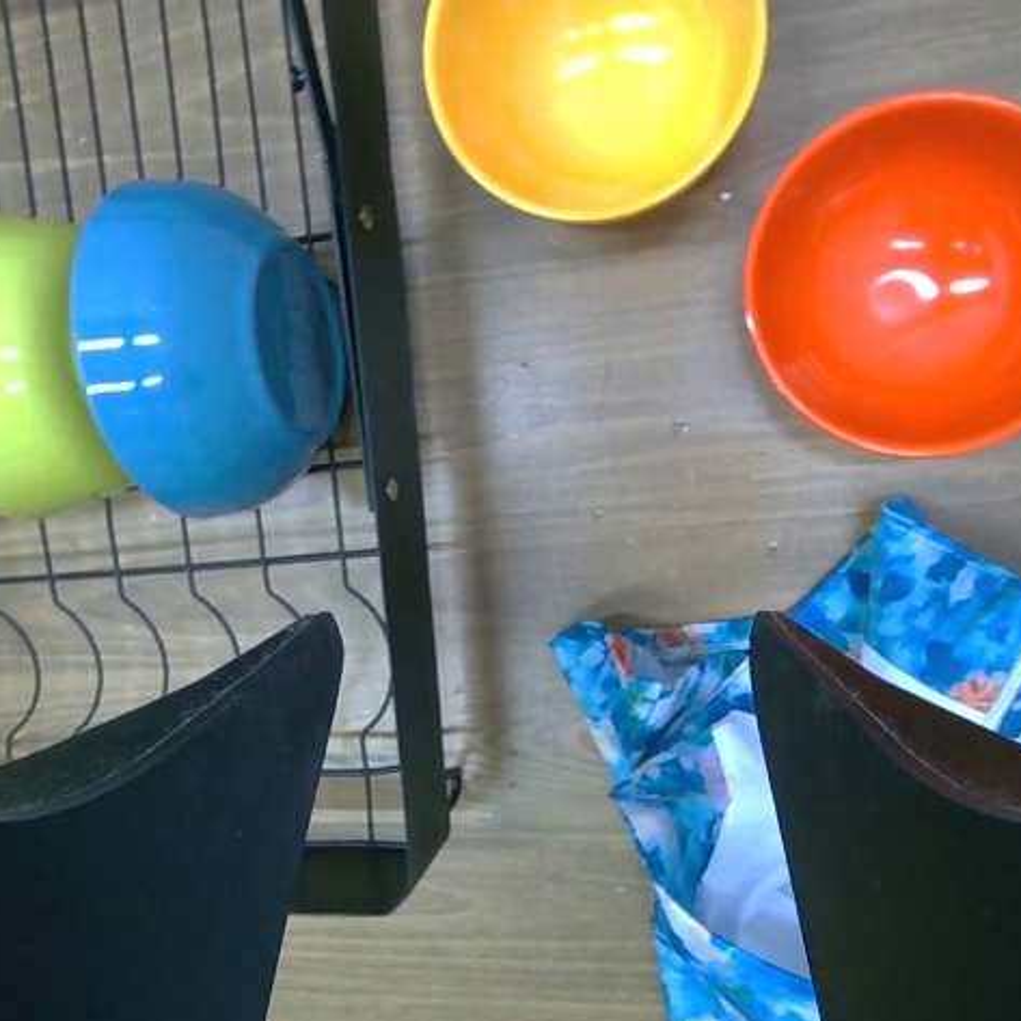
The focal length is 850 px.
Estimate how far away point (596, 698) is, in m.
0.340
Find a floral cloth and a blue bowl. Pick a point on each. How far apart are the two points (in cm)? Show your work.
Floral cloth: at (1017, 652), depth ~ 27.0 cm
Blue bowl: at (203, 311), depth ~ 25.1 cm
Difference in the image plane ~ 27.3 cm
Depth difference = 27.0 - 25.1 = 1.9 cm
Distance = sqrt(difference in the image plane**2 + depth difference**2) = sqrt(27.3**2 + 1.9**2) = 27.4 cm
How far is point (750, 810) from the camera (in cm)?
29.4
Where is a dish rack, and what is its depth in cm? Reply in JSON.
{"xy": [24, 631], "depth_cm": 40.2}
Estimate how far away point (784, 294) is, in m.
0.280
